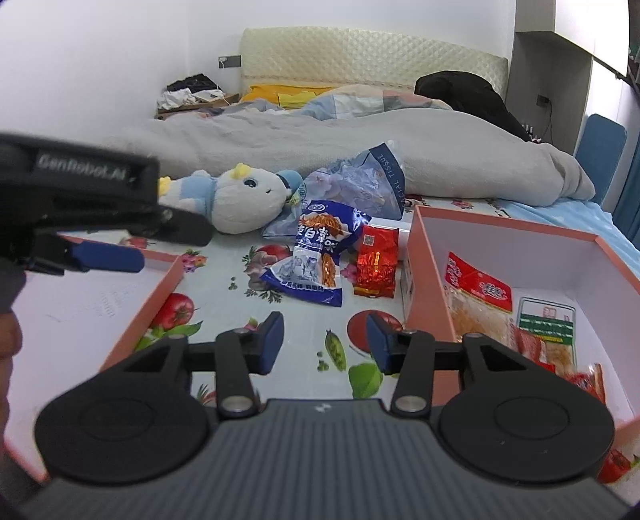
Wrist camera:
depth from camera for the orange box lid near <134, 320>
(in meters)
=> Depth: 0.274 meters.
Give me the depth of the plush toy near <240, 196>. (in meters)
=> Depth: 0.428 meters.
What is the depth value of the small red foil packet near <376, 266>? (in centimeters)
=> 39.0 centimeters from the camera.
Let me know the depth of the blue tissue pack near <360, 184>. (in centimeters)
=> Roughly 47.3 centimeters.
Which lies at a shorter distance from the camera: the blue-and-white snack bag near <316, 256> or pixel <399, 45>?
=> The blue-and-white snack bag near <316, 256> is in front.
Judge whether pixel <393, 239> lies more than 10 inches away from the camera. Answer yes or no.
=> yes
